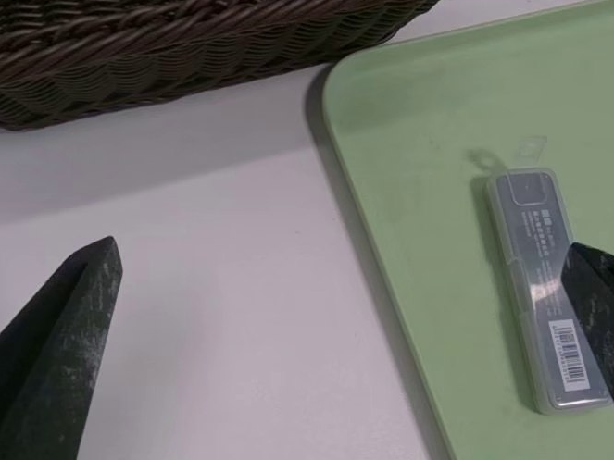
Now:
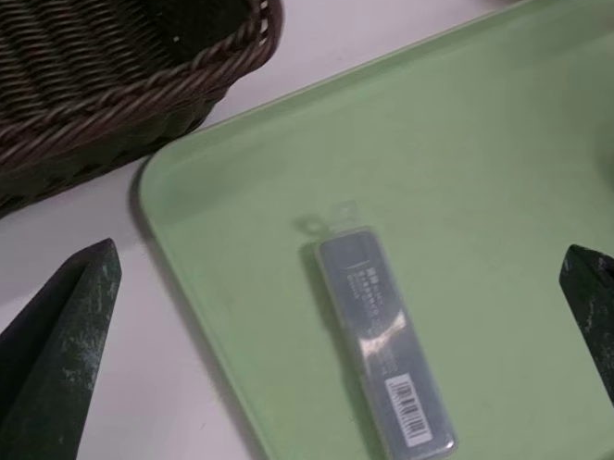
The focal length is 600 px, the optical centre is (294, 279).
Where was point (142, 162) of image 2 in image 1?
[325, 67]
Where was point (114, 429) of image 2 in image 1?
[270, 321]
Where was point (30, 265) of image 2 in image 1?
[203, 146]
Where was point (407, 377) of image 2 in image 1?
[570, 322]
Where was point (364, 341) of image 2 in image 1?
[531, 280]
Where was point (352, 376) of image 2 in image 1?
[511, 312]
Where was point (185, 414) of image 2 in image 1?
[342, 320]
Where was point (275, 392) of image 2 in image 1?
[433, 315]
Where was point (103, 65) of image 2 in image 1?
out of view
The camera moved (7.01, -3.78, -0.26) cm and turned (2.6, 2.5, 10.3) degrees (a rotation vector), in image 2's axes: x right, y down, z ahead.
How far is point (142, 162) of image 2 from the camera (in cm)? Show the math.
Match in image 1: (325, 67)
Lens distortion: small
Corrected for the turn = (325, 67) rotated by (-2.6, -2.5, -10.3) degrees = (263, 97)
Shift in x = 263 - 142 = 121 px
Pixels from centre = 263 - 294 = -31 px
Depth = (focal length * move right - pixels from centre * move ahead) / shift = (600 * 7.01 - (-31) * (-0.26)) / 121 = (4206 - 8.06) / 121 = 4197.94 / 121 = 34.7 cm
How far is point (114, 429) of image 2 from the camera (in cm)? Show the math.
Match in image 1: (270, 321)
Lens distortion: small
Corrected for the turn = (270, 321) rotated by (-2.6, -2.5, -10.3) degrees = (254, 354)
Shift in x = 254 - 114 = 140 px
Pixels from centre = 254 - 294 = -40 px
Depth = (focal length * move right - pixels from centre * move ahead) / shift = (600 * 7.01 - (-40) * (-0.26)) / 140 = (4206 - 10.4) / 140 = 4195.6 / 140 = 30.0 cm
